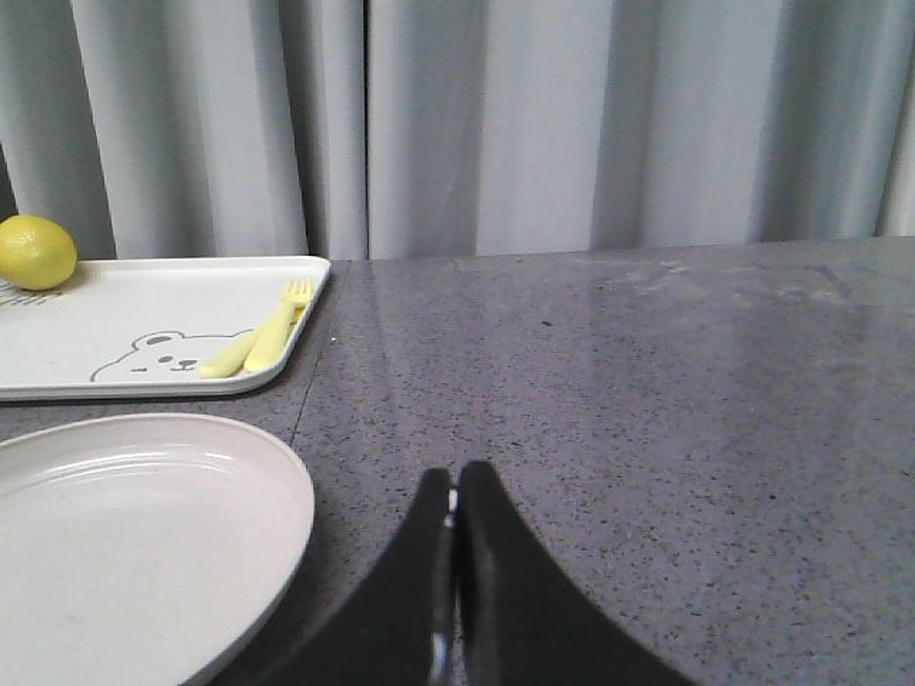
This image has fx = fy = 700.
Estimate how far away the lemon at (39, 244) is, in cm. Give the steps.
Actual size ≈ 6.5 cm
Edge pixels: (39, 216), (39, 290)
Apparent size = 290 - 216 = 74 px
Distance = focal length · actual size / apparent size = 700 · 6.5 / 74 = 61.5 cm
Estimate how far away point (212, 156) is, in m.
0.692
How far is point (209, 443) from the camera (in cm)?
36.0
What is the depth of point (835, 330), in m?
0.522
